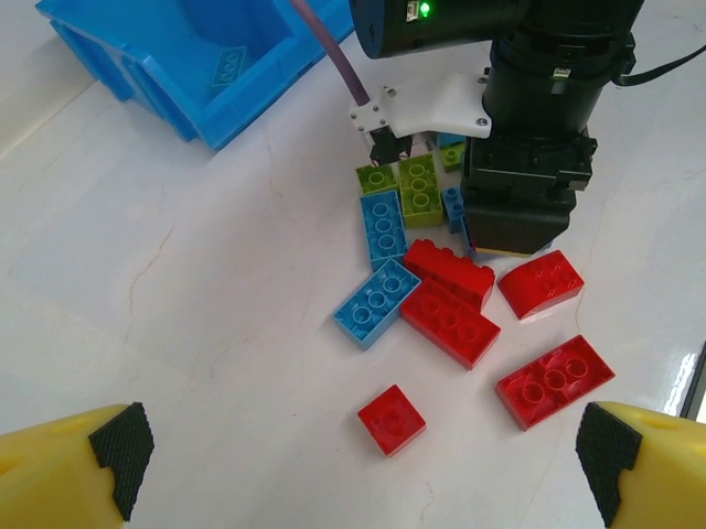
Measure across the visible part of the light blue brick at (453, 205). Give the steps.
True size ≈ 3.4 cm
Edge pixels: (450, 189), (459, 230)
Apparent size = sqrt((459 - 450)^2 + (230 - 189)^2) = 42 px
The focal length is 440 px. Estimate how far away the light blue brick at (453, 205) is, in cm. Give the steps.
Distance = focal length * true size / apparent size = 440 * 3.4 / 42 = 35.6 cm
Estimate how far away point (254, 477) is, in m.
0.291
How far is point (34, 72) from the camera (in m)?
0.528
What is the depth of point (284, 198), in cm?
40.7
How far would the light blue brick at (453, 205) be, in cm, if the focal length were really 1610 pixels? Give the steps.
Distance = focal length * true size / apparent size = 1610 * 3.4 / 42 = 130.3 cm
